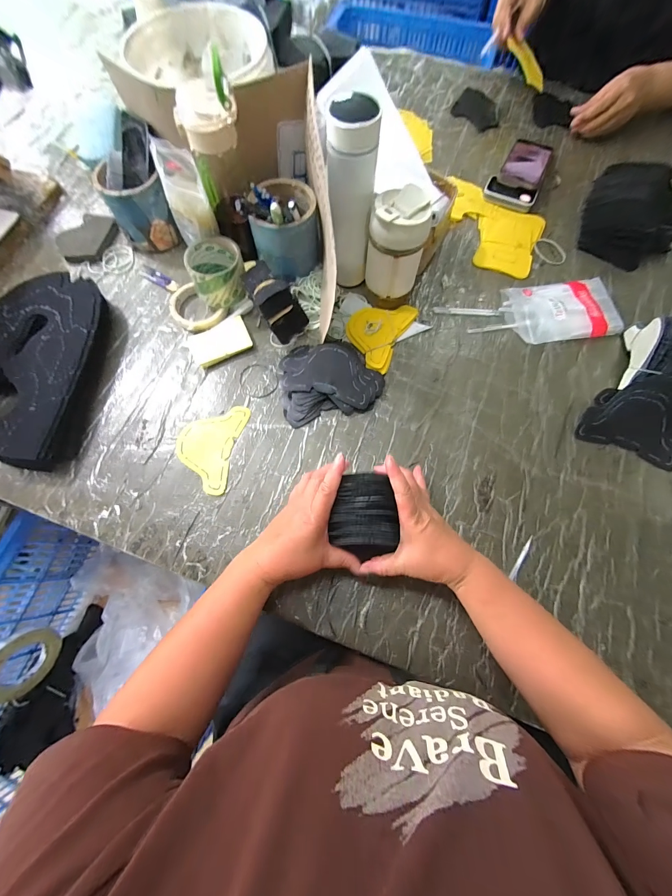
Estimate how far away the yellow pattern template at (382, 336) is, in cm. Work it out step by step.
Opposite edges: (408, 305), (373, 369)
Actual span ≈ 12.2 cm
Apparent span = √((408 - 373)² + (369 - 305)²) = 73 px
Focal length ≈ 320 px
Distance from the camera = focal length × actual span / apparent span = 320 × 12.2 / 73 = 53.5 cm
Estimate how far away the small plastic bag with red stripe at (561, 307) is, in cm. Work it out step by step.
Opposite edges: (501, 311), (611, 298)
Actual span ≈ 18.5 cm
Apparent span = √((611 - 501)² + (311 - 298)²) = 111 px
Distance from the camera = focal length × actual span / apparent span = 320 × 18.5 / 111 = 53.3 cm
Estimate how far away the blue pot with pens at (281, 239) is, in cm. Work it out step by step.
Opposite edges: (286, 178), (286, 281)
Actual span ≈ 16.7 cm
Apparent span = 281 - 178 = 103 px
Distance from the camera = focal length × actual span / apparent span = 320 × 16.7 / 103 = 51.9 cm
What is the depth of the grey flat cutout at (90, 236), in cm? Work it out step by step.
Opposite edges: (55, 238), (115, 238)
Actual span ≈ 11.2 cm
Apparent span = 115 - 55 = 60 px
Distance from the camera = focal length × actual span / apparent span = 320 × 11.2 / 60 = 59.7 cm
